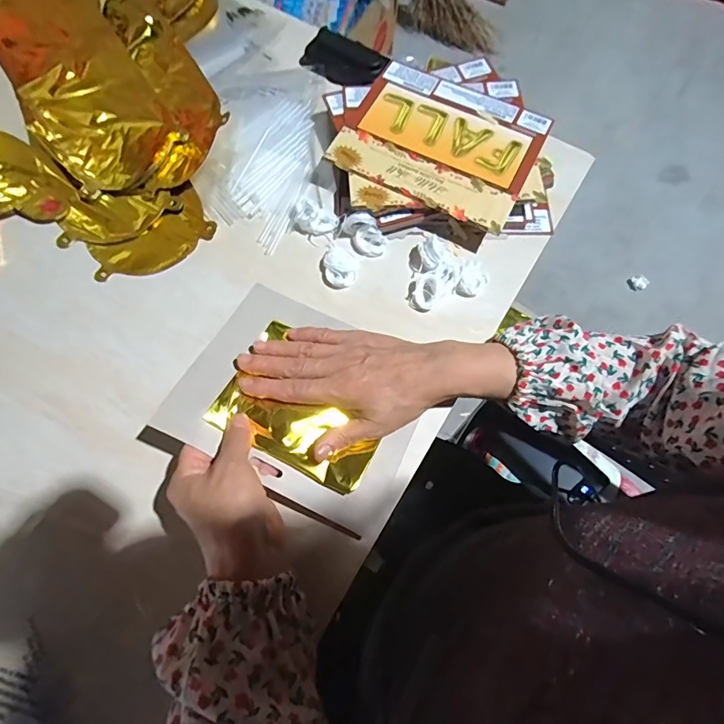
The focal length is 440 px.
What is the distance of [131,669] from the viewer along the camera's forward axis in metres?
0.323

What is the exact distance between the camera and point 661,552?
0.805 ft

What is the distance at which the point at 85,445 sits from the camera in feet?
1.242

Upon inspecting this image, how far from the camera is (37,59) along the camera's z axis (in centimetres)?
52.5

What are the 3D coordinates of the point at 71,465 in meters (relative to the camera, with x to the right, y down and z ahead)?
(-0.240, 0.086, 0.372)

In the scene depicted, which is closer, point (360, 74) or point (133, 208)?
point (133, 208)

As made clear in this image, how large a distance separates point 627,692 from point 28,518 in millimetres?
420

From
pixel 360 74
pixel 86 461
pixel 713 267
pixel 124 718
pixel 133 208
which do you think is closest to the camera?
pixel 124 718

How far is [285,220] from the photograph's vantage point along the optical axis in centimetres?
45.9

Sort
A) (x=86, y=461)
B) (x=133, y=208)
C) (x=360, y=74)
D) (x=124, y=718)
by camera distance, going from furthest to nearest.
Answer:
(x=360, y=74), (x=133, y=208), (x=86, y=461), (x=124, y=718)

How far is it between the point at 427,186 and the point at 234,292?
214mm

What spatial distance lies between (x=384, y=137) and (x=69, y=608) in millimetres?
495

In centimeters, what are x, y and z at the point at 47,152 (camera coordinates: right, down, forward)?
(-33.1, -22.1, 48.1)

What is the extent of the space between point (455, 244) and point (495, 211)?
49mm

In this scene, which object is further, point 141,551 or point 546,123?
point 546,123

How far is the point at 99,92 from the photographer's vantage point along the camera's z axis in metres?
0.502

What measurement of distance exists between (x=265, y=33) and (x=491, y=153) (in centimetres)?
32.4

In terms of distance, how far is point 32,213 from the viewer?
45.6cm

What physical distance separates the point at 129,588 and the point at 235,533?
13.4 centimetres

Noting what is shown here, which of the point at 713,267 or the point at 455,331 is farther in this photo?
the point at 713,267

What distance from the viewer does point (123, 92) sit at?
50.1 cm

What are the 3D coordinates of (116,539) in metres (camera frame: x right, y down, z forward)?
(-0.193, 0.140, 0.352)

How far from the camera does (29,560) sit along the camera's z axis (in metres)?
0.344
